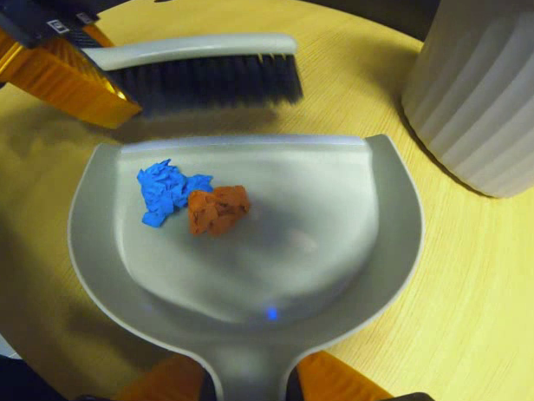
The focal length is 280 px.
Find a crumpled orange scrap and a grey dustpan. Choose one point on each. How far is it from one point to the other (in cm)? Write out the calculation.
Crumpled orange scrap: at (217, 209), depth ≈ 17.0 cm
Grey dustpan: at (250, 282), depth ≈ 15.7 cm
Offset across the image ≈ 5.2 cm
Depth offset = 17.0 - 15.7 = 1.3 cm
Distance = √(offset across the image² + depth offset²) = √(5.2² + 1.3²) = 5.4 cm
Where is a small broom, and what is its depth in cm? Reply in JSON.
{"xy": [205, 69], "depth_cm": 14.0}
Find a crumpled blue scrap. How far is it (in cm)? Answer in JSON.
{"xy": [163, 190], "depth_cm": 17.5}
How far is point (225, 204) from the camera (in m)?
0.171
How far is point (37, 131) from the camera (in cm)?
23.6
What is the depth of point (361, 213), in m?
0.166
